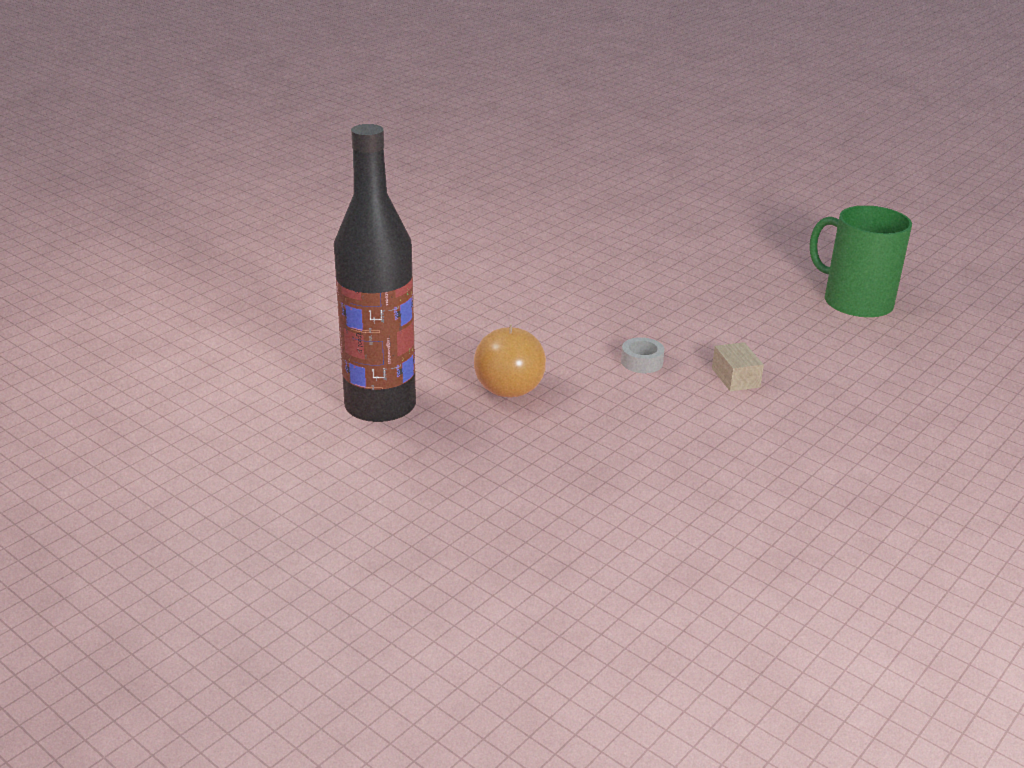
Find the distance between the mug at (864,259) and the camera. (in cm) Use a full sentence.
Seen from the camera, the mug at (864,259) lies at a depth of 138.5 cm.
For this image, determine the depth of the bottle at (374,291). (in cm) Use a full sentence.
The scene depth at the bottle at (374,291) is 112.7 cm.
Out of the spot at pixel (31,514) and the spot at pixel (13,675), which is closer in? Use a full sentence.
Of the spot at pixel (31,514) and the spot at pixel (13,675), nearest the camera position is the spot at pixel (13,675).
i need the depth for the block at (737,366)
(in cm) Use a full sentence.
From the viewpoint of this photo, the block at (737,366) is 126.0 cm away.
